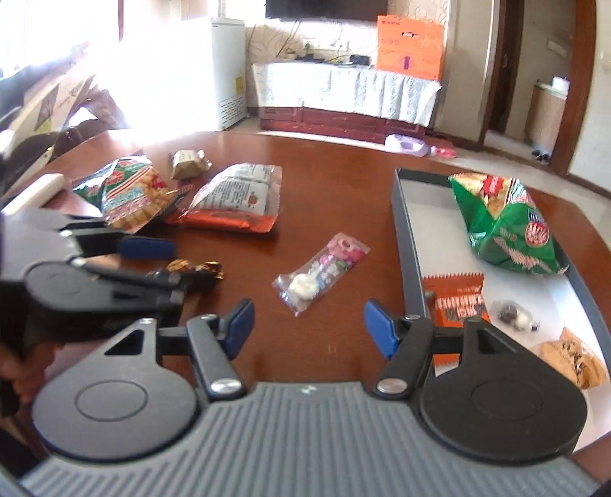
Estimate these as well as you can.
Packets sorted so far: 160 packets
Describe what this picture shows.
A black gripper with blue fingertips reaches over a brown table scattered with snack packets, with a white-bottomed tray of more wrappers on the right and a living room behind.
How far back from the lens is the point at (144, 198)?
0.240 m
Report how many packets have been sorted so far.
160 packets
Which of the two, the point at (269, 33) or the grey tray at (409, 245), is further from the camera?
the point at (269, 33)
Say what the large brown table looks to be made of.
Wood
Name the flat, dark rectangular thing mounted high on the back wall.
A television
